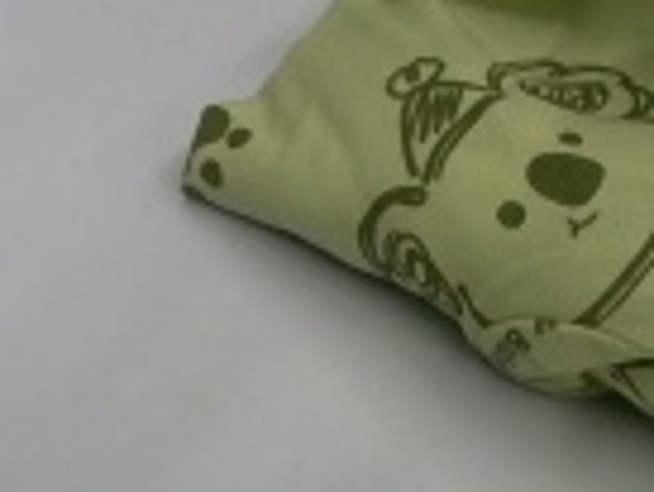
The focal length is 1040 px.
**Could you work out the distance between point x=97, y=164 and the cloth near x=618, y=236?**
approx. 5.5 inches

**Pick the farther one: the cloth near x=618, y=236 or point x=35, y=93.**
point x=35, y=93

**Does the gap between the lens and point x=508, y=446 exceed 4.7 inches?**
yes

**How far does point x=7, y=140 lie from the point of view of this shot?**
approx. 11.3 inches

